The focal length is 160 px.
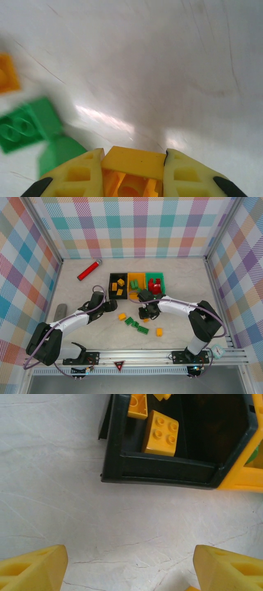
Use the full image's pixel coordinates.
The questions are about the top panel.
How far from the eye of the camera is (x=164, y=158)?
0.078 m

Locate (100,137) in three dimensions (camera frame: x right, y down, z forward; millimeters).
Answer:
(-24, 32, 134)

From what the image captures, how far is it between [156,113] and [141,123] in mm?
14

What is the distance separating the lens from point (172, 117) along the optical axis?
0.116 meters

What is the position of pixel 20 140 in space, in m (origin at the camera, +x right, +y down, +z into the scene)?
(-0.086, 0.033, 0.126)

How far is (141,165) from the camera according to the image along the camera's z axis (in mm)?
73

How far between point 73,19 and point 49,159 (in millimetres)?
104

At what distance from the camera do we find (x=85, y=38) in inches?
4.51

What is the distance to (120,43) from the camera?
0.110m

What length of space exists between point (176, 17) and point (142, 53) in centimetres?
3.0

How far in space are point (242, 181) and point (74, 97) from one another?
14.1cm

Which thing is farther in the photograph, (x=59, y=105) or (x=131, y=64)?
(x=59, y=105)

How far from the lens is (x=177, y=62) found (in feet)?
0.346

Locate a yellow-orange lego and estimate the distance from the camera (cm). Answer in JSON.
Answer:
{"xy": [135, 162], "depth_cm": 7.5}

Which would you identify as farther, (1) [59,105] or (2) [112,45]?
(1) [59,105]

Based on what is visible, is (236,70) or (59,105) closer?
(236,70)

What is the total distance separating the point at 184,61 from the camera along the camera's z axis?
0.104 metres

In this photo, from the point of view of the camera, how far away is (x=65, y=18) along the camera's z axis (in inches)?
4.48
